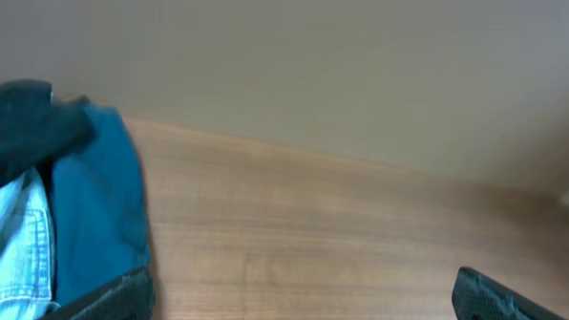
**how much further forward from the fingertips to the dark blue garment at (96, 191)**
24 cm

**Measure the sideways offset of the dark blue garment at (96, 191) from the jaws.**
left: 24 cm

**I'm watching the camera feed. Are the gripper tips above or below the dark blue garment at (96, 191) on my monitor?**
below

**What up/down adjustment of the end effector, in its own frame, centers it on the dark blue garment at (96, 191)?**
down: 10 cm

